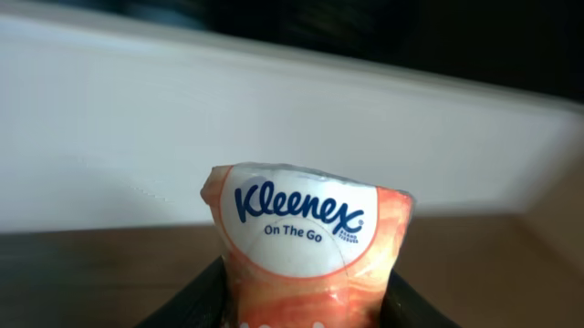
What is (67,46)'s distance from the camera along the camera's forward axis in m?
0.352

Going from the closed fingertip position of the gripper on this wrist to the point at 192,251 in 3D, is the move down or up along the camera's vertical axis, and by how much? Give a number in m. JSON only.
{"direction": "down", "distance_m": 0.134}

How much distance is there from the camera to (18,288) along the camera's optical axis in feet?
1.449

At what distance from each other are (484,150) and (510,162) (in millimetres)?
168

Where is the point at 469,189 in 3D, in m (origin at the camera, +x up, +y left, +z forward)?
(-0.085, -0.584, 0.980)

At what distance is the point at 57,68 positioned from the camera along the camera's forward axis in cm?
36.3

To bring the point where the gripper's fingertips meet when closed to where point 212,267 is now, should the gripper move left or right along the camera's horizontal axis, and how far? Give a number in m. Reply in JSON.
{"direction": "left", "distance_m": 0.022}

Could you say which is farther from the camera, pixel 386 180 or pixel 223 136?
pixel 386 180

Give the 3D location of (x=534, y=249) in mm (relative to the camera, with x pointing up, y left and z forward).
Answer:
(-262, -744, 906)

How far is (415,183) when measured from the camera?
2.836 ft

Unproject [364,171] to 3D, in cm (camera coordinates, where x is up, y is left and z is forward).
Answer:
(-1.8, -17.5, 73.6)

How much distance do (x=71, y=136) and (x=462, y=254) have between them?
902 millimetres

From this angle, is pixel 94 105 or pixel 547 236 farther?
pixel 547 236

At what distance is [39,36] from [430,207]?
97.0 cm

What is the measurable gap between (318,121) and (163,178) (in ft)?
1.002

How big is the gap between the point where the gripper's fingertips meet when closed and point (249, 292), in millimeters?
25

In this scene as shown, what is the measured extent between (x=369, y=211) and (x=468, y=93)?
0.752m

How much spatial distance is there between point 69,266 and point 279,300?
0.571 metres

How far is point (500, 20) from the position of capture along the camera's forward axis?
0.653 metres

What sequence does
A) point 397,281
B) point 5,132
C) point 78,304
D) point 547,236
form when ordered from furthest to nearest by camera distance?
point 547,236
point 78,304
point 5,132
point 397,281

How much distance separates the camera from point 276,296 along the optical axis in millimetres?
70

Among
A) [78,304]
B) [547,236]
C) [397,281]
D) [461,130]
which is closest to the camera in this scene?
[397,281]

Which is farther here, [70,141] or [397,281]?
[70,141]

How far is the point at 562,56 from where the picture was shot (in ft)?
2.715

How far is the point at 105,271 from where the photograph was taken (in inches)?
19.49

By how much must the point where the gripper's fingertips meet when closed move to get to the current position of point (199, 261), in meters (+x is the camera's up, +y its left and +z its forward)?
(-0.150, 0.178, 0.466)

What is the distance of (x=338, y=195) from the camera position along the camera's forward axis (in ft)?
0.236
